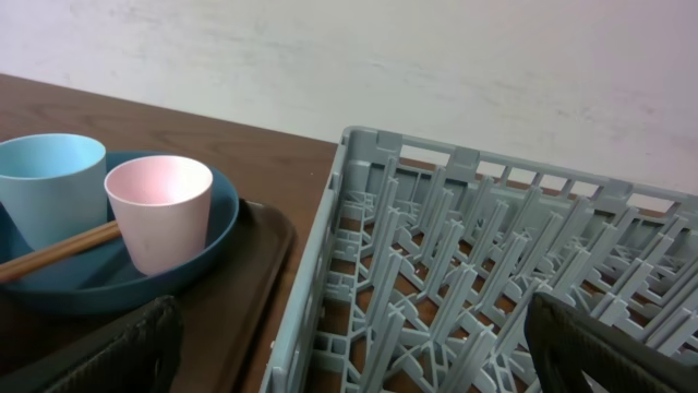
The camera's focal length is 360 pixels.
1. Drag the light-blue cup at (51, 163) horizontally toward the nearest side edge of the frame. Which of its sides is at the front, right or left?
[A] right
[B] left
B
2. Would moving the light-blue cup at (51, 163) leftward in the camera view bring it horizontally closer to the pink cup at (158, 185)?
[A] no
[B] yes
A
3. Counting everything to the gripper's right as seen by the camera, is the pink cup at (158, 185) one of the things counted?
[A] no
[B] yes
A
